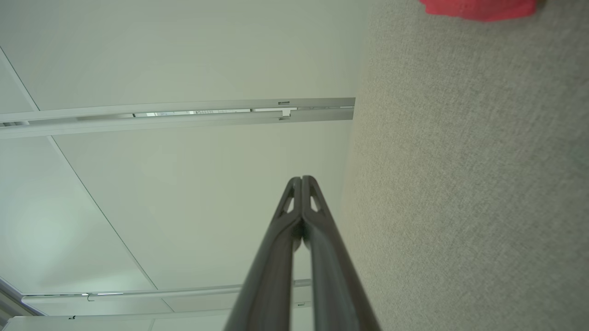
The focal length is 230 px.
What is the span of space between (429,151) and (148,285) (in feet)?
4.002

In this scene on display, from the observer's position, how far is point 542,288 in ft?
0.363

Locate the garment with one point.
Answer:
(478, 8)

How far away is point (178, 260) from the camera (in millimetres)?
905

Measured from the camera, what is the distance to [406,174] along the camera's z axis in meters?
0.231

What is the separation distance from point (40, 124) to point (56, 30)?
256mm

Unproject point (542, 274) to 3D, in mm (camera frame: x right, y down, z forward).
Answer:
(131, 58, 111)

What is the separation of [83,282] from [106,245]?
1.035 feet

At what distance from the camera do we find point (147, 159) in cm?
65.7

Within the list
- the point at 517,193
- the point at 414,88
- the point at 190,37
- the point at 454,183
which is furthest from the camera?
the point at 190,37

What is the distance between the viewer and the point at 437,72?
0.180 metres

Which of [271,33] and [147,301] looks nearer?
[271,33]

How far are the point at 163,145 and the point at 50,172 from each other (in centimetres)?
35.3

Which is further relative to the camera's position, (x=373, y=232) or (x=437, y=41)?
(x=373, y=232)

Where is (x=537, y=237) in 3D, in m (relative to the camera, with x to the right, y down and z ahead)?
(0.129, 0.039, 0.113)

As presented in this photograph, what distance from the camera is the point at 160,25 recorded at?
1.649ft

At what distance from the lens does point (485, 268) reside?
14.5 centimetres

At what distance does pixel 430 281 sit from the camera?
0.199 m
